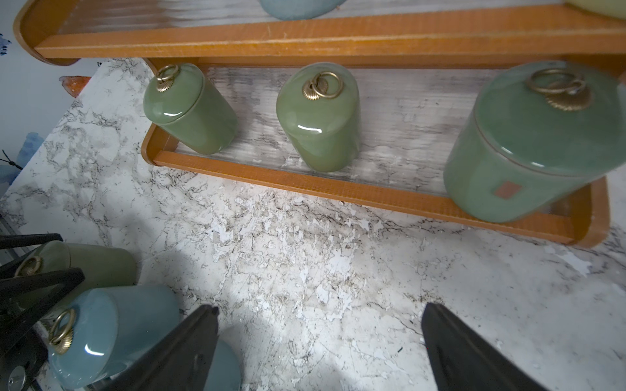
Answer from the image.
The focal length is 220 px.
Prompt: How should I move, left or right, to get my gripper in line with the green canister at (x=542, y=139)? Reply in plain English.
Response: Hmm, right.

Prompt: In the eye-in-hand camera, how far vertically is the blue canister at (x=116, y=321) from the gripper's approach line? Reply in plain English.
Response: Around 9.4 cm down, I think.

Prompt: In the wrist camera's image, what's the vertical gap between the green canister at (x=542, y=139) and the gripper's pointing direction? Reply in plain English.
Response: 5.9 cm up relative to the gripper axis.

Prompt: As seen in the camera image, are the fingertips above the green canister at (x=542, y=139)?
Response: No.

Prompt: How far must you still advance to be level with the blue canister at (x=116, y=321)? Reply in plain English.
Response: Approximately 6.3 cm.

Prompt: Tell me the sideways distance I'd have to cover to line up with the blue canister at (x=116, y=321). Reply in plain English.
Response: Close to 17.8 cm to the left.

